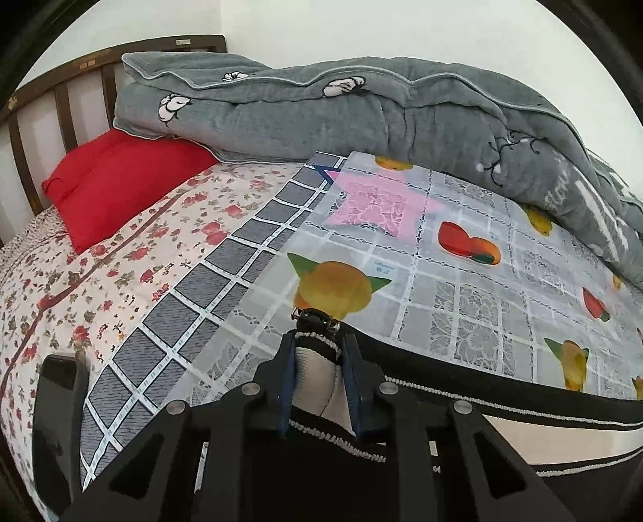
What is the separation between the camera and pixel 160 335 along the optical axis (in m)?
0.147

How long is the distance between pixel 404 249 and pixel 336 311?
3.79 inches

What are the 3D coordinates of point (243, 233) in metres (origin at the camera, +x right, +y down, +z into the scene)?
(-0.071, -0.043, 0.228)

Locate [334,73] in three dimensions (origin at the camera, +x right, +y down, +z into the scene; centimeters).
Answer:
(2.5, -31.5, 28.2)

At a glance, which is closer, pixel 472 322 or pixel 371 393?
pixel 371 393

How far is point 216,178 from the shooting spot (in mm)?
320

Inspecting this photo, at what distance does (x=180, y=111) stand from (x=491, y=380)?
1.653 feet

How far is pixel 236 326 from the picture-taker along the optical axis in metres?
0.157

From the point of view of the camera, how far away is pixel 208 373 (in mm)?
132

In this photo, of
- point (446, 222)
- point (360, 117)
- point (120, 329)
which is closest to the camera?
point (120, 329)

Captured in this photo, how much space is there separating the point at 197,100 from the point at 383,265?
1.289ft

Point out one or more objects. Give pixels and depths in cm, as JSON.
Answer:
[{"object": "rolled grey quilt", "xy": [361, 112], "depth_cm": 30.3}, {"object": "fruit-print plastic sheet", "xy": [461, 281], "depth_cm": 19.1}, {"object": "bed", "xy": [120, 281], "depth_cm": 18.0}, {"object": "red pillow", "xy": [120, 180], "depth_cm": 26.4}]

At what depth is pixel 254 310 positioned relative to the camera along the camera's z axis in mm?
167

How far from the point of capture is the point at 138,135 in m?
0.341

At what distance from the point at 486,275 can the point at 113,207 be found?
1.489 ft

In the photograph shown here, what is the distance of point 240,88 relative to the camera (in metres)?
0.301

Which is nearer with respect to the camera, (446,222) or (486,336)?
(486,336)

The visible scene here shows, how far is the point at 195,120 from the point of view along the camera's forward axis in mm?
303
